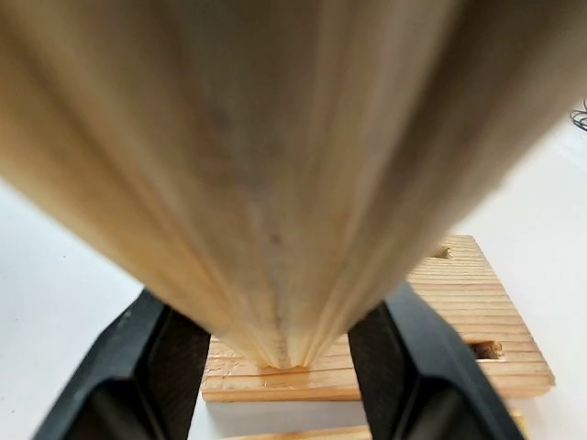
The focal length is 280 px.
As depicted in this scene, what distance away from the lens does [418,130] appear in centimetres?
4.7

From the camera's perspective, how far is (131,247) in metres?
0.062

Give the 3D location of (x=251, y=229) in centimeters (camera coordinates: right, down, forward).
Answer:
(-0.7, -0.1, 5.5)

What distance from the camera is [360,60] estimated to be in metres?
0.040

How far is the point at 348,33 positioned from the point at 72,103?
0.043m

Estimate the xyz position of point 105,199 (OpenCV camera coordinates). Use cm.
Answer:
(-3.5, -0.7, 5.4)

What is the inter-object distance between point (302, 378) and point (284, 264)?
0.265ft

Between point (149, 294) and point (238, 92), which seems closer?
point (238, 92)

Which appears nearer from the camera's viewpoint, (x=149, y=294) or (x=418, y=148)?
(x=418, y=148)

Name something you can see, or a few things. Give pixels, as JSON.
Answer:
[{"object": "board", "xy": [503, 321]}]

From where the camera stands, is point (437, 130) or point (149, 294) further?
point (149, 294)

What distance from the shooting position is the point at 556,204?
353 mm

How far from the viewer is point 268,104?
42mm

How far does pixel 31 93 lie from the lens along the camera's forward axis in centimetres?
4.3

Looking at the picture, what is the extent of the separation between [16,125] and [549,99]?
90 millimetres

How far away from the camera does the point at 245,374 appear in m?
0.122

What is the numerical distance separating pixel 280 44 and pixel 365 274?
0.049 m

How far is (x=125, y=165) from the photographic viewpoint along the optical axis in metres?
0.049
